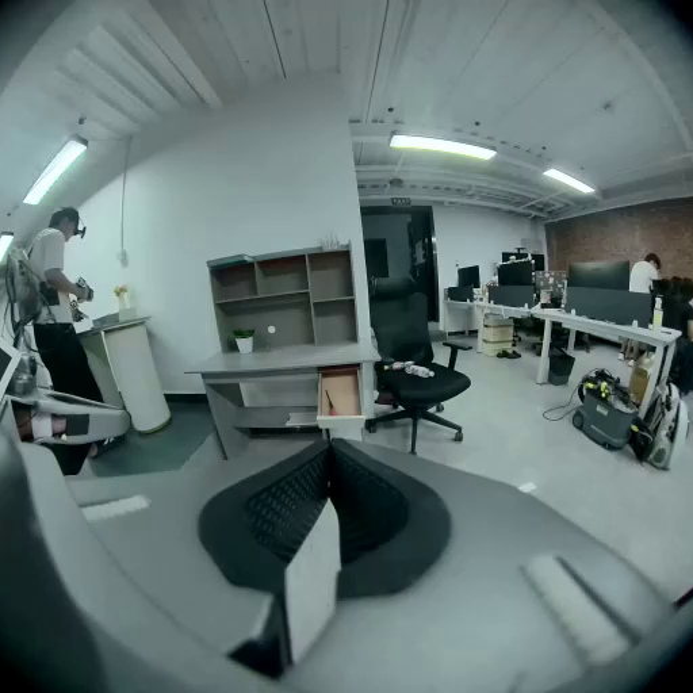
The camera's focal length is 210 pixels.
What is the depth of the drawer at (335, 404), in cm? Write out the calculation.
True span ≈ 19.5 cm
Edges: (318, 404), (360, 404)
Span in pixels = 360 − 318 = 42 px
Distance from the camera = focal length × true span ÷ span in pixels = 210 × 19.5 ÷ 42 = 97.5 cm
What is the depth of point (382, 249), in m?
4.124
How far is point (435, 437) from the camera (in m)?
1.307
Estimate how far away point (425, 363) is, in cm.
157.0
